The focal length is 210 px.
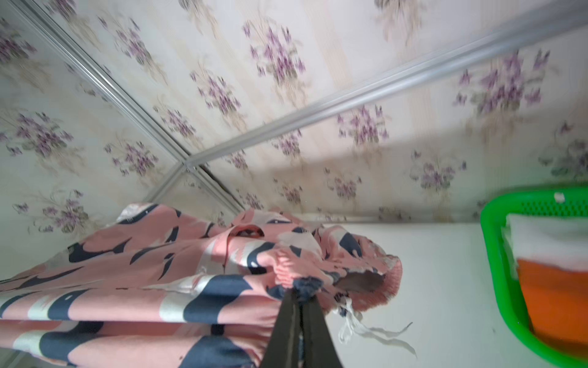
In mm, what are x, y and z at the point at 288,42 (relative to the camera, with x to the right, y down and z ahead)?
(-10, -265, 415)

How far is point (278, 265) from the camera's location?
96 mm

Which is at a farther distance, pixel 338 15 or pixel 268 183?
pixel 268 183

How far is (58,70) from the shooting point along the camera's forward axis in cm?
57.5

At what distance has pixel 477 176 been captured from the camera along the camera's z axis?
45.2 centimetres

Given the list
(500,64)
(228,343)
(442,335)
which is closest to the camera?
(228,343)

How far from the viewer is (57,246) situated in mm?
540

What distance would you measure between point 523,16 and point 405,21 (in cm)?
15.1

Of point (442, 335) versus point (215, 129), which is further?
point (215, 129)

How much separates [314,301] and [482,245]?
56.4 cm

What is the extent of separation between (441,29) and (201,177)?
0.81 meters

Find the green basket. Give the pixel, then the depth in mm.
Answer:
(496,254), 375 mm

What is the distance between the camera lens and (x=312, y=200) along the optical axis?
724 millimetres

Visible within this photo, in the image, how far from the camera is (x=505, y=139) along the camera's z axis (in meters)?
0.39

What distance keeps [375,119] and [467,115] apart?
0.529ft

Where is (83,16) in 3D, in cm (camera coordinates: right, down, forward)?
(-52.6, -38.8, 51.5)

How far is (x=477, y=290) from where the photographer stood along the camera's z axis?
0.41 metres

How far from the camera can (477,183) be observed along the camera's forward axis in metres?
0.46
